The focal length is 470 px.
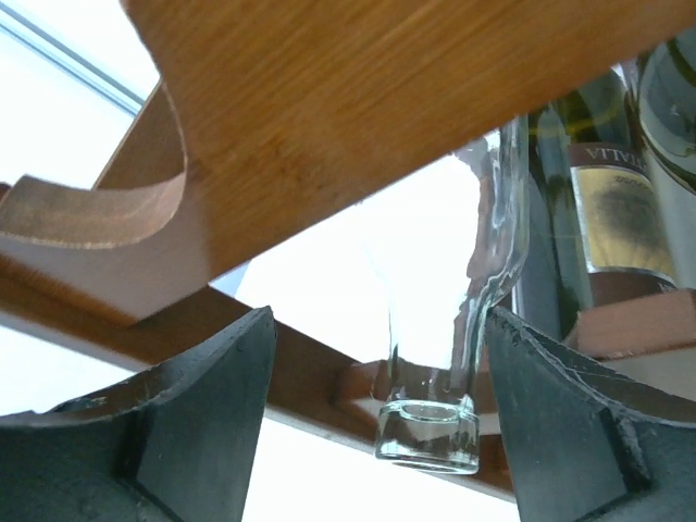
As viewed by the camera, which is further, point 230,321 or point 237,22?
point 230,321

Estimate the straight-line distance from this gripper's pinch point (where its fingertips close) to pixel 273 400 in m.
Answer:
0.045

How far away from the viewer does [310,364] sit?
166mm

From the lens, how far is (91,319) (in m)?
0.124

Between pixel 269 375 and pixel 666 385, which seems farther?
pixel 269 375

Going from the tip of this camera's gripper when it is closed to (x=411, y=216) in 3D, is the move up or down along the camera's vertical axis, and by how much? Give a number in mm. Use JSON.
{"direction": "up", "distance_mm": 28}

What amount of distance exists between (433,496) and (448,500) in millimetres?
12

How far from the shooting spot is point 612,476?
2.54 inches

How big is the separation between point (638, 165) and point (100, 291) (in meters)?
0.237

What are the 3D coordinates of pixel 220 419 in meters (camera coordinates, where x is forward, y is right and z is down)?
(0.101, -0.027, 0.033)

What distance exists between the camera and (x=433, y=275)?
0.395 feet

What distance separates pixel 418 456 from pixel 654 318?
0.066 m

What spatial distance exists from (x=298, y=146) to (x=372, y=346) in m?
0.354

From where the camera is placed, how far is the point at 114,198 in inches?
3.96

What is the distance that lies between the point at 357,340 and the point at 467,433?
0.996 feet

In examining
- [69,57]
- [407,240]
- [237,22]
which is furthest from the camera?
[69,57]

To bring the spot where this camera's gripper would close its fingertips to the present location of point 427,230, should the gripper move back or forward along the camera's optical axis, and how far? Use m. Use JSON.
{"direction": "back", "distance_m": 0.033}

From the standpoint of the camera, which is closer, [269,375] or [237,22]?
[237,22]

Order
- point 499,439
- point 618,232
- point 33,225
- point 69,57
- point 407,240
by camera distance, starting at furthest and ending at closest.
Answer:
point 69,57
point 499,439
point 618,232
point 407,240
point 33,225

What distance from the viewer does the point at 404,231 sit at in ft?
0.386

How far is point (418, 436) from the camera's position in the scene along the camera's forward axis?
12.0 centimetres

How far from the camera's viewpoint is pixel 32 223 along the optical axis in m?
0.098

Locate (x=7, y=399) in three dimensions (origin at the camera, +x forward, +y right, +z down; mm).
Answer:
(555, -381, 156)

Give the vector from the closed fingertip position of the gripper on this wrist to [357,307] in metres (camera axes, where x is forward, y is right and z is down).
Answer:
(0.300, -0.001, 0.027)

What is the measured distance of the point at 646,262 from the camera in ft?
0.634

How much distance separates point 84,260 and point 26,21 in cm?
65.1

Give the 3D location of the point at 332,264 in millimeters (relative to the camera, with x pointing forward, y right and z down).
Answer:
(522, -16, 4)
